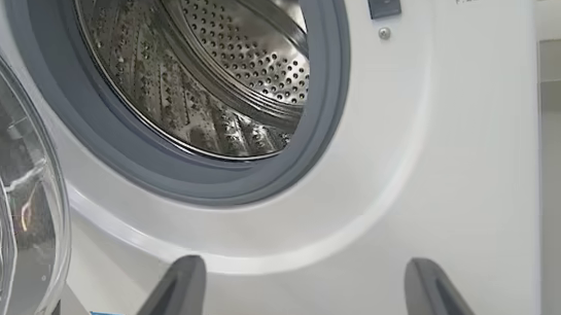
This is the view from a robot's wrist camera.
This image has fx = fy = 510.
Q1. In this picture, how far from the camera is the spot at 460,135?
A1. About 37.5 cm from the camera.

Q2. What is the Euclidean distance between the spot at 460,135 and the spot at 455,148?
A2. Somewhere around 1.2 cm.

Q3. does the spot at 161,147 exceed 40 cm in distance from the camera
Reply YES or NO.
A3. YES

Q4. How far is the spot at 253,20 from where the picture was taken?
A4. Roughly 79.1 cm from the viewpoint.

